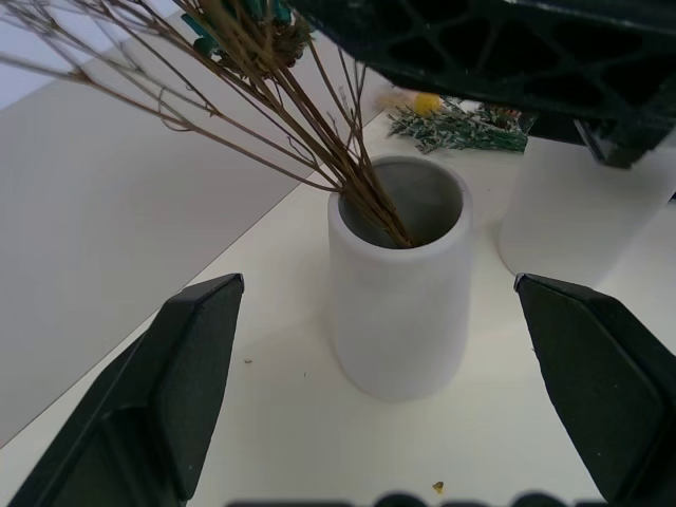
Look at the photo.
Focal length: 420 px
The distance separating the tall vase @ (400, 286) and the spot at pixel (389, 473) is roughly 5 inches.
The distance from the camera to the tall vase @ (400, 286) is 6 inches.
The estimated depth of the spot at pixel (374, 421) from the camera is 10 inches.
